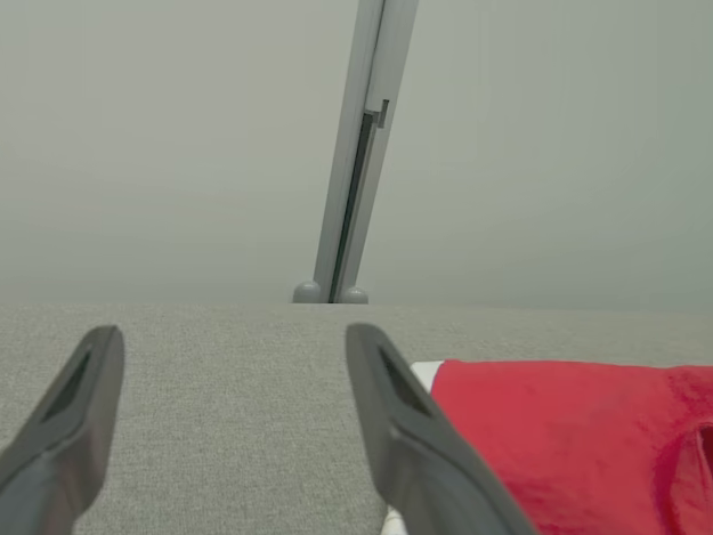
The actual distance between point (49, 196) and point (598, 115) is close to 72.9 centimeters.
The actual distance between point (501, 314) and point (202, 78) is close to 43.7 centimeters.
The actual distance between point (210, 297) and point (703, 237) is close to 74.6 centimeters.
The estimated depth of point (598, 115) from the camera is 81.4 centimeters.
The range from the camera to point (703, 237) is 94.2 centimeters.
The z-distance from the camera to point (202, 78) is 67.1 centimeters.
